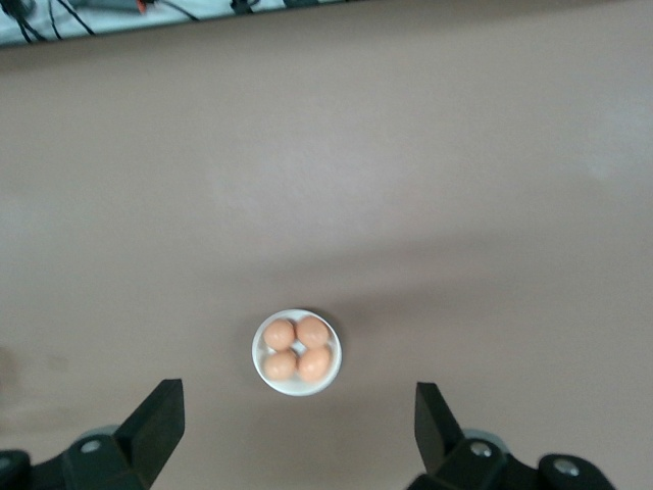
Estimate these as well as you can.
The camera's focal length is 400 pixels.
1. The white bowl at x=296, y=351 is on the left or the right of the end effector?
left
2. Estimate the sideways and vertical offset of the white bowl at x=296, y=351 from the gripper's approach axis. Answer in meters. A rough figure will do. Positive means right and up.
(-0.03, -0.14)
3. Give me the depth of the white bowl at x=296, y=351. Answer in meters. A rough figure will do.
0.56
